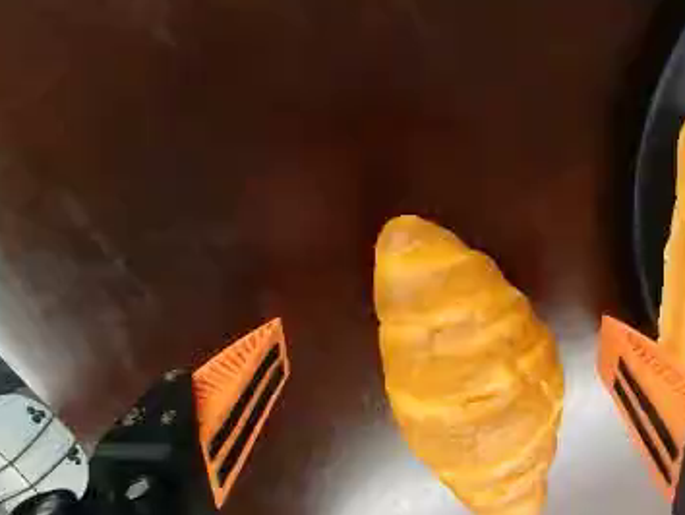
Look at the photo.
The croissant @ [469, 376] — depth (inches)?
=> 6.1 inches
Find the depth of the point at [523, 330]. [inches]
=> 6.2 inches
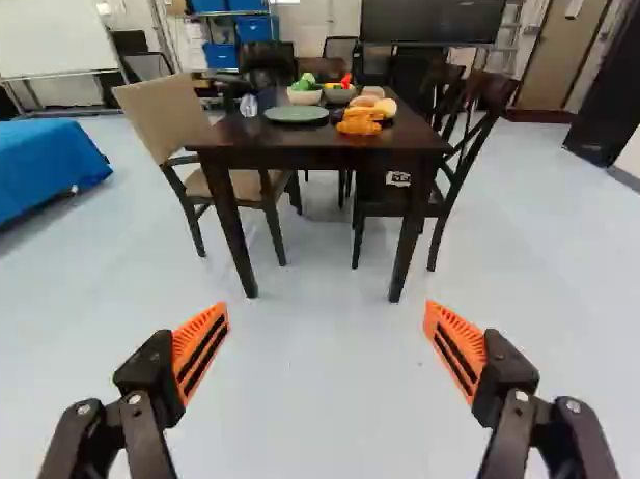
The dark table @ [285, 156] — depth (inches)?
=> 28.8 inches
Find the depth of the point at [333, 201]. [inches]
=> 71.8 inches
